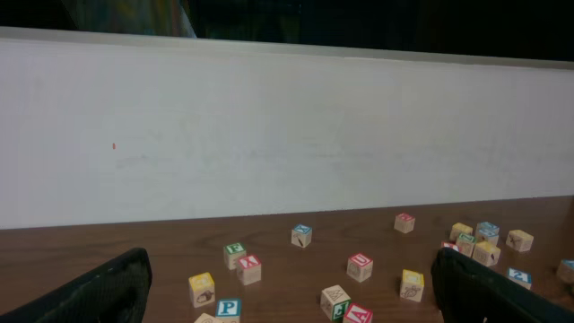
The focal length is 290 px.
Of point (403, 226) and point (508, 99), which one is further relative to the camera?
point (508, 99)

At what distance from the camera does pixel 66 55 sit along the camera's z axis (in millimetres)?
514

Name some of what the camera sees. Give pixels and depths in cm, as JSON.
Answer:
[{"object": "white wall", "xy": [287, 135], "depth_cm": 63.9}]

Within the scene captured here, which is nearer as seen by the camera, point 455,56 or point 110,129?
point 110,129

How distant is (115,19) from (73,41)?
86 mm

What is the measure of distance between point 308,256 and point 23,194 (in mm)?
567

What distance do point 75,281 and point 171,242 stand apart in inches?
20.79

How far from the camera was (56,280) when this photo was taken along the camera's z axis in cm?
44.4

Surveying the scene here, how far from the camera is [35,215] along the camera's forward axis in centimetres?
58.0

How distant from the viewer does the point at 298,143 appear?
0.650 meters

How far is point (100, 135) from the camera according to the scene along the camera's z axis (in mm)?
562

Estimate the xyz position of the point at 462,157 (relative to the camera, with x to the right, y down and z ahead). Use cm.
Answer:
(44.9, -1.1, 75.2)

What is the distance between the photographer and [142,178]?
1.972 ft

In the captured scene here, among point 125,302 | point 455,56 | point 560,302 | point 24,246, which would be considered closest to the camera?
point 125,302

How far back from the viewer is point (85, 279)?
7.1 cm

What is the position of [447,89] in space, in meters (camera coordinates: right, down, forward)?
(0.377, -0.172, 0.688)

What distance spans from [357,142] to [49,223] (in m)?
0.677

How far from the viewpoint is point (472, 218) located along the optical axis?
2.321 ft
